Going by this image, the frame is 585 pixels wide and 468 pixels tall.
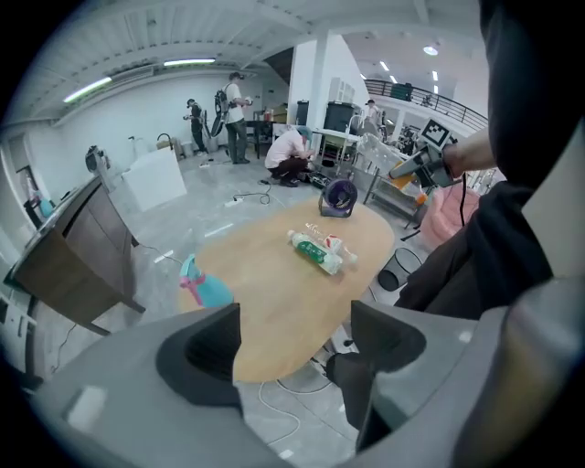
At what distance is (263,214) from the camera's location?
1.380 m

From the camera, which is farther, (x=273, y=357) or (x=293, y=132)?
(x=293, y=132)

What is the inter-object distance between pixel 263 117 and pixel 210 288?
380.4 centimetres

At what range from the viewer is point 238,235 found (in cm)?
52.5

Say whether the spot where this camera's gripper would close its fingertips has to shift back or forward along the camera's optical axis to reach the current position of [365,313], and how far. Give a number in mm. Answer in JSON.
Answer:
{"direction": "back", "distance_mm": 38}

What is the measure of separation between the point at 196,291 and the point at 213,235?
41.23 inches

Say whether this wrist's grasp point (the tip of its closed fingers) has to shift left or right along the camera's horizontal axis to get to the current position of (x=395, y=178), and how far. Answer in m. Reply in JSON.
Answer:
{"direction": "right", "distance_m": 0.237}

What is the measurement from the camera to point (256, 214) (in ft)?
4.513

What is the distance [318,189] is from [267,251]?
1.672 meters

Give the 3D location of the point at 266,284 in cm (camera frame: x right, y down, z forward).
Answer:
(-8.6, 14.7, 39.7)

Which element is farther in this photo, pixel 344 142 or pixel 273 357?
pixel 344 142

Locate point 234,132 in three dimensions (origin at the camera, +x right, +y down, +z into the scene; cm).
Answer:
(-113.7, -195.7, 210.7)

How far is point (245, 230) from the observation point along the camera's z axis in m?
0.547

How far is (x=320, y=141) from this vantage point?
2.267 meters

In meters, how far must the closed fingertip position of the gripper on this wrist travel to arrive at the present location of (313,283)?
0.320

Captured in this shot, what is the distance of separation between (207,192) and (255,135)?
2.086 m

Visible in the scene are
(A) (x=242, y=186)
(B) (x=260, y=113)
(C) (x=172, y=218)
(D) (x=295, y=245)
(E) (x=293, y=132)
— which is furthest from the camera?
(B) (x=260, y=113)

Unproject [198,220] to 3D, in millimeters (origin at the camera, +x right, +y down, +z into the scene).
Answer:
(-974, -155, 1228)

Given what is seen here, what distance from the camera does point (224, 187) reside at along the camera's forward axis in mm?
1747

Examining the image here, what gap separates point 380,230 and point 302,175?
5.492ft

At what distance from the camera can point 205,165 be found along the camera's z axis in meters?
2.415

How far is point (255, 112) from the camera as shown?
2.913 meters

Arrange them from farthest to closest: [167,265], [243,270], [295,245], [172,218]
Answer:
[172,218]
[167,265]
[295,245]
[243,270]

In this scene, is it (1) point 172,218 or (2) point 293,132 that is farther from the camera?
(2) point 293,132

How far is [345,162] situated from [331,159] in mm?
278

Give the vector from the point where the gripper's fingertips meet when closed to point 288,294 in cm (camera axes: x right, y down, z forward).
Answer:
(-2.7, 11.7, 27.0)

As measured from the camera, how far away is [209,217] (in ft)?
4.201
